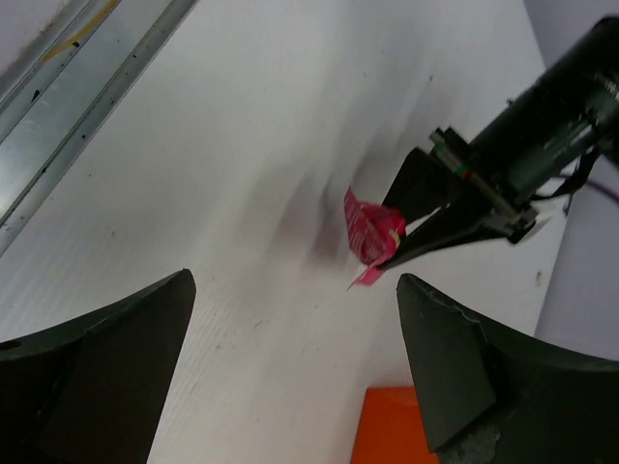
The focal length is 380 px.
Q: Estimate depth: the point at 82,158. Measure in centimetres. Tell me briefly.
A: Measured from the camera, the point at 82,158 is 19.5 centimetres away.
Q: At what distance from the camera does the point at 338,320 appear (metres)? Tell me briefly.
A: The point at 338,320 sits 0.332 metres from the camera.
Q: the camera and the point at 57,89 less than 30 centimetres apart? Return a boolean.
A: true
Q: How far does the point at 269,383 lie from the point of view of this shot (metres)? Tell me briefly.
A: Looking through the camera, the point at 269,383 is about 0.288 metres away.
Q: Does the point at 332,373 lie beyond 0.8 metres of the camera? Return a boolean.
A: false
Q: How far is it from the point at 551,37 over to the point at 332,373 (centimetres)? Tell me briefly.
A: distance from the point at 551,37 to the point at 332,373 is roughly 61.6 centimetres
